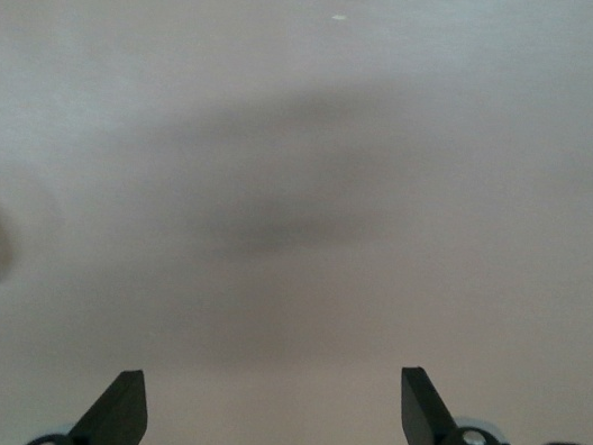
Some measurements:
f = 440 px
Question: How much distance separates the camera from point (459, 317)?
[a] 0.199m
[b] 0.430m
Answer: b

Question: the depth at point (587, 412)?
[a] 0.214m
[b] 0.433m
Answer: b

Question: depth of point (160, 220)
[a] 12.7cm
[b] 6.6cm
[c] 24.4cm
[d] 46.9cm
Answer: d

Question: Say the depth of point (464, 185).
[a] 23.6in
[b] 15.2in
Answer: b

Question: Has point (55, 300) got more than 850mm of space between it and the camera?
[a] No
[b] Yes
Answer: a

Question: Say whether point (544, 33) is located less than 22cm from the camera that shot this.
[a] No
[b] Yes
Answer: a

